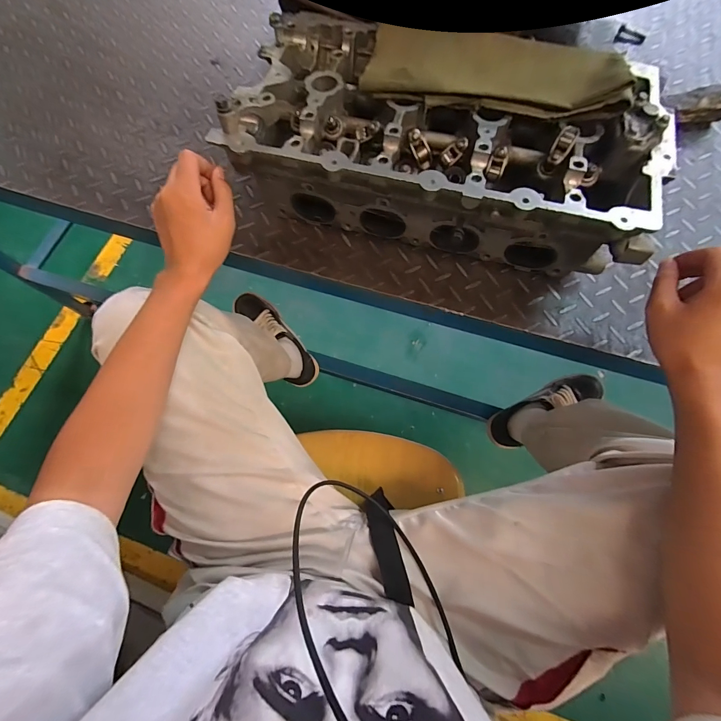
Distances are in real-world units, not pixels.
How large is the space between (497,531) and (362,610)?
172mm

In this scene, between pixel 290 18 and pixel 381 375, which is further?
pixel 381 375

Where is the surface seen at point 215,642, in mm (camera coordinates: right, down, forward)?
(-114, 222, 278)

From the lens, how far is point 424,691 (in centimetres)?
26.2

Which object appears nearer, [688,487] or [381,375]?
[688,487]

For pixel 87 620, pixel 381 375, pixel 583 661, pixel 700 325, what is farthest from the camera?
pixel 381 375

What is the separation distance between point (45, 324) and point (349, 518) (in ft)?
4.310

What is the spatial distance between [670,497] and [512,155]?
372 millimetres

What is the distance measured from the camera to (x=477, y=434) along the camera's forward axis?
1062 millimetres

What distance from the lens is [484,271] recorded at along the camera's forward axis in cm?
46.3

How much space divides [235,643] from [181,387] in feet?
0.811

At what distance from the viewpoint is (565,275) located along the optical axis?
1.473 ft

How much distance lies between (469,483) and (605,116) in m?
0.978

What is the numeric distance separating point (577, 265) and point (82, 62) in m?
0.849

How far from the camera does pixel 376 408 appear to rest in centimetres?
110.2

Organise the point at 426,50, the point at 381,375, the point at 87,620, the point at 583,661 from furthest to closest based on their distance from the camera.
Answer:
the point at 381,375 → the point at 426,50 → the point at 583,661 → the point at 87,620

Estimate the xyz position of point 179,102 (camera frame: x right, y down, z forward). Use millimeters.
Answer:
(-295, -421, 576)

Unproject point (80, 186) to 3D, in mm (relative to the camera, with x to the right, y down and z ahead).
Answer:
(-404, -251, 508)

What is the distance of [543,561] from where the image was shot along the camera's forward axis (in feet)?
1.212

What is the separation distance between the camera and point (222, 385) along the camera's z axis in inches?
16.79

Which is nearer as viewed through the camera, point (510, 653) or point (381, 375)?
point (510, 653)

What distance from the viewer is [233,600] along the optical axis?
31.9cm

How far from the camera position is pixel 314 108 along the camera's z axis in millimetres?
382
